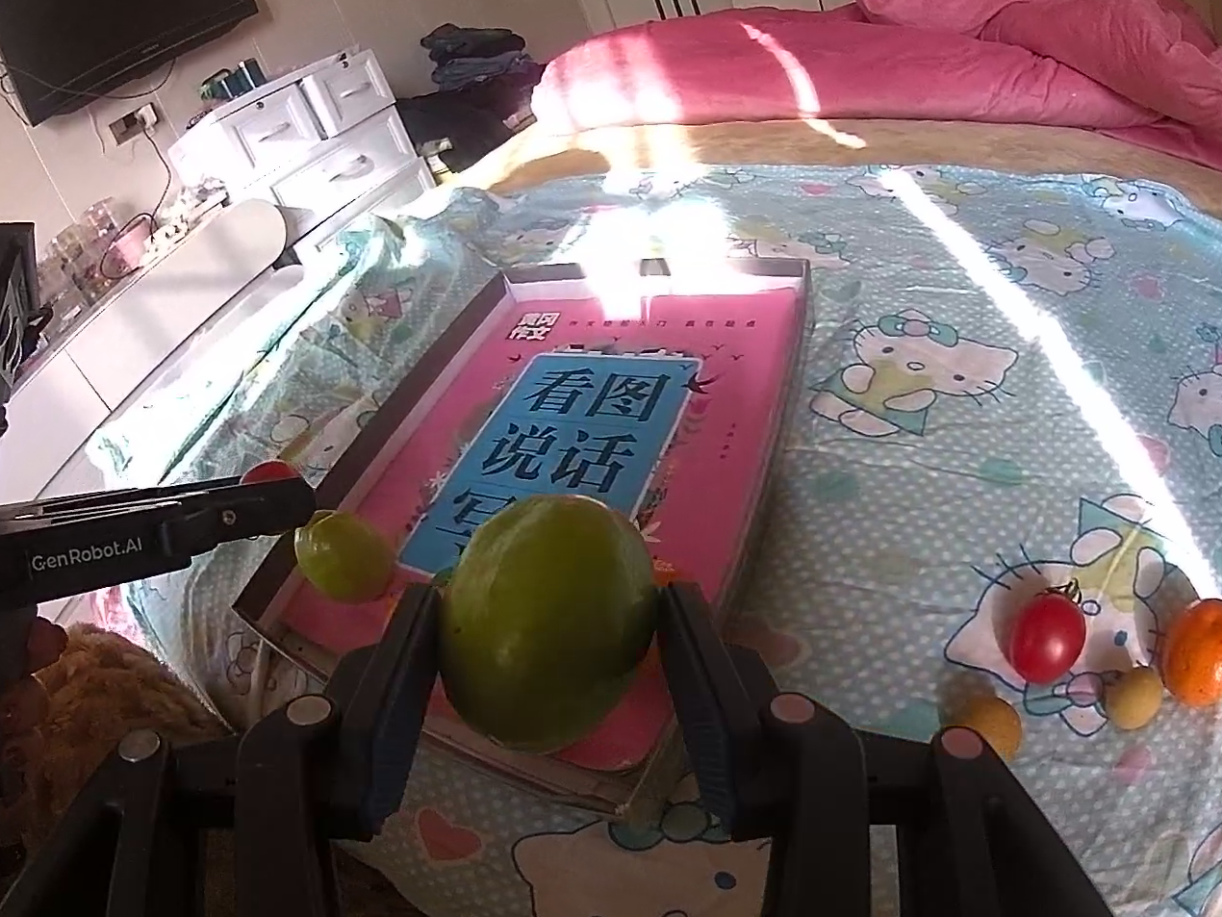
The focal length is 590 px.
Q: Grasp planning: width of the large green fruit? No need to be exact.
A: 50 mm, roughly.
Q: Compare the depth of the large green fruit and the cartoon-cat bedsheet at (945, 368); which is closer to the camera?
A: The large green fruit is nearer.
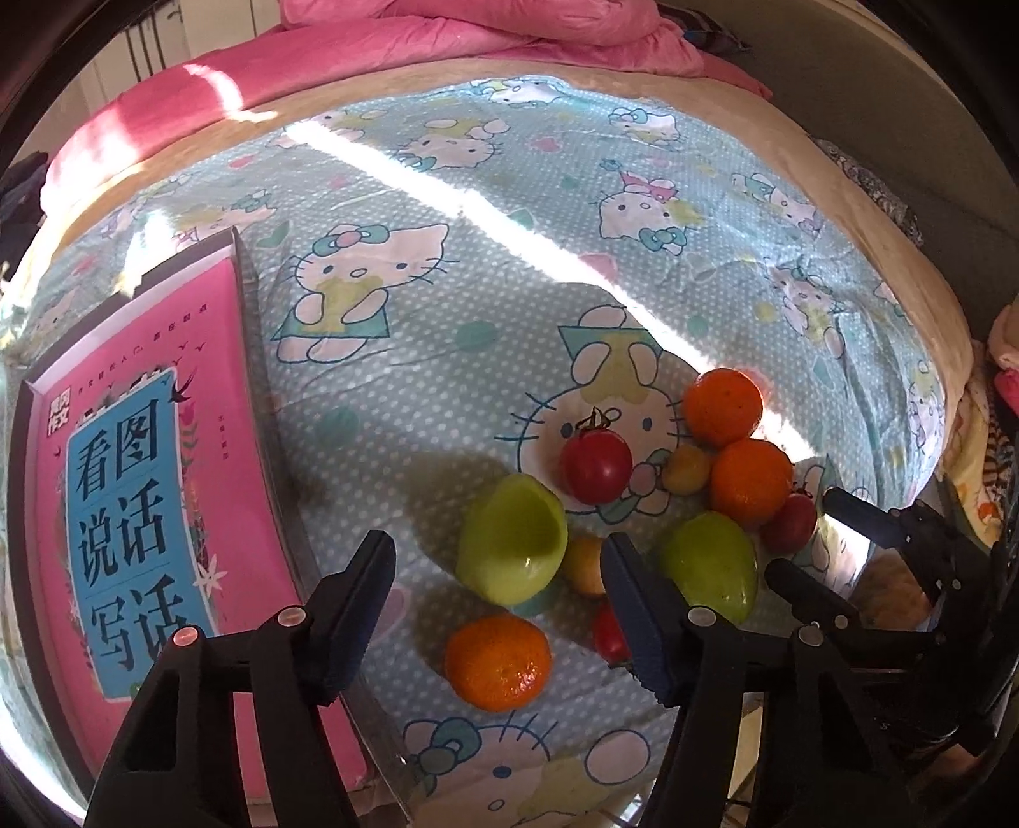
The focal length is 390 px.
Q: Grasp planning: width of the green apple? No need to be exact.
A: 39 mm, roughly.
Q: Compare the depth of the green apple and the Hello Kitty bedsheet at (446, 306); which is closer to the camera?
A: The green apple is nearer.
